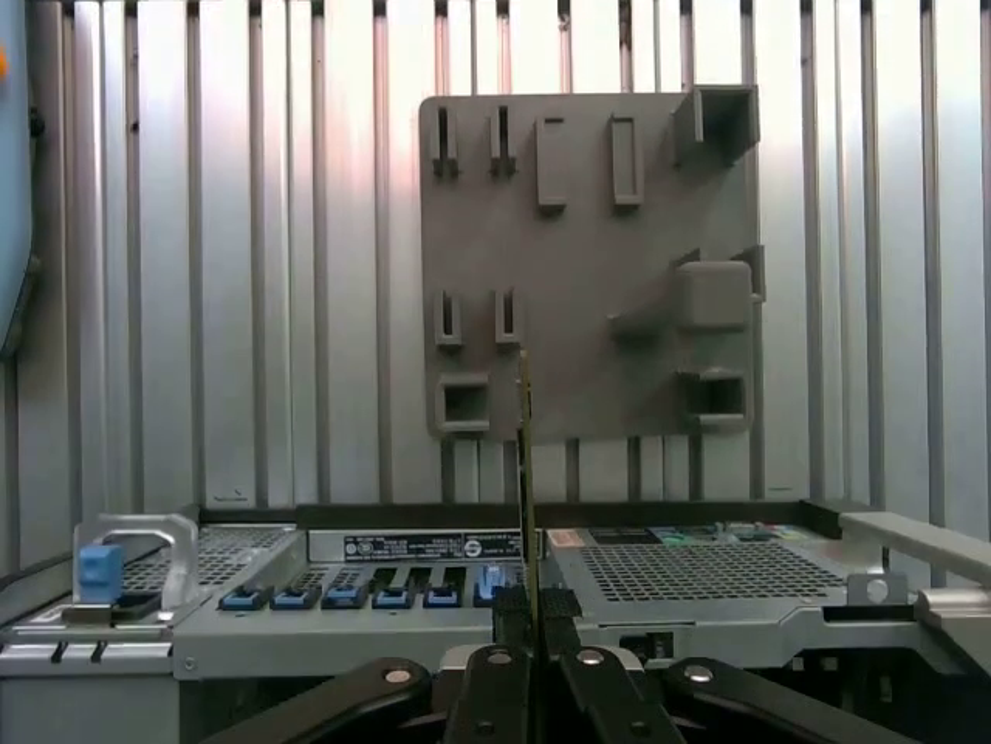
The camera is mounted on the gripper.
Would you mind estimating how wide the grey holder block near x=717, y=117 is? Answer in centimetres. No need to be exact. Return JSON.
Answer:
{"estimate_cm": 5}
